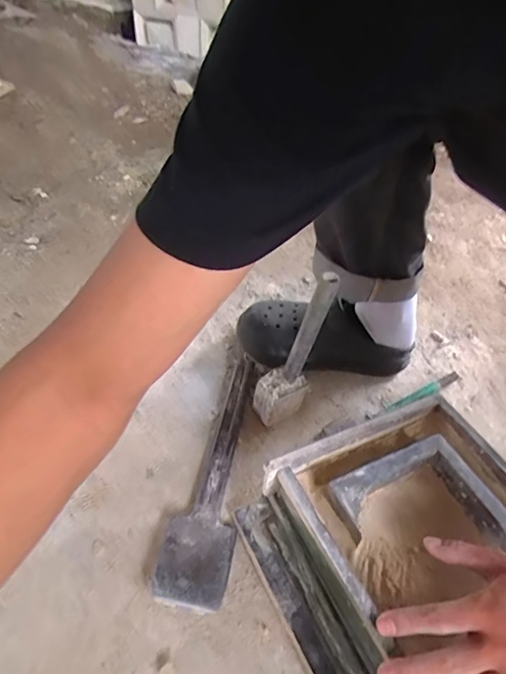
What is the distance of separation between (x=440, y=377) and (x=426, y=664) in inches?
18.26

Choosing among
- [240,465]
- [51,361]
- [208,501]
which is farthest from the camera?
[240,465]

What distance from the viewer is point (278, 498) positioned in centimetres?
47.8

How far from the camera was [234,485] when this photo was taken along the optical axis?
1.868ft

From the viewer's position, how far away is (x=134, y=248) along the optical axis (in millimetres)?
231

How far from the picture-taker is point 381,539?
450 millimetres

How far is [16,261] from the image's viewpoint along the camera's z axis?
87.0 centimetres

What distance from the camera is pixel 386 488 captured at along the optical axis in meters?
0.482

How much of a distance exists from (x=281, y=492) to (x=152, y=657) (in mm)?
198

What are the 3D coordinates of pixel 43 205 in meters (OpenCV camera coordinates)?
(-0.469, -0.294, 1.035)

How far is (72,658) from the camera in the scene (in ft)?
1.464

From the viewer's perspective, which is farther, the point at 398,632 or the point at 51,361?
the point at 398,632

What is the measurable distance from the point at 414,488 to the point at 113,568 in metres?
0.332

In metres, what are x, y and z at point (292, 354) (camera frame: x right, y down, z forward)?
(0.049, 0.022, 0.561)

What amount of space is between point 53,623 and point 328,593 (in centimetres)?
27.9

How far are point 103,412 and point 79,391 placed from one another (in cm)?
2.0

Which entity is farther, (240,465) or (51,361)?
(240,465)

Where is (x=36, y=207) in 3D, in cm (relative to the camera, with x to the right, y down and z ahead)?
(-48.0, -28.8, 102.7)

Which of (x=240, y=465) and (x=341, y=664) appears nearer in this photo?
(x=341, y=664)

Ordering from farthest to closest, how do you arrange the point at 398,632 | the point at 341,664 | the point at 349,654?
the point at 341,664 → the point at 349,654 → the point at 398,632

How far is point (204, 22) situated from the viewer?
2.040 meters

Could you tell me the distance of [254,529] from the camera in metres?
0.516
